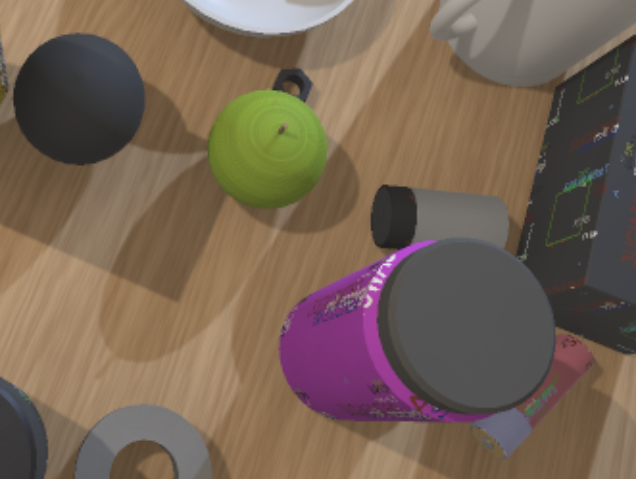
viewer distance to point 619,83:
45.1 cm
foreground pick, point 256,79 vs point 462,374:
point 462,374
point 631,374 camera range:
49.6 cm
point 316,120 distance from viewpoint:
42.3 cm
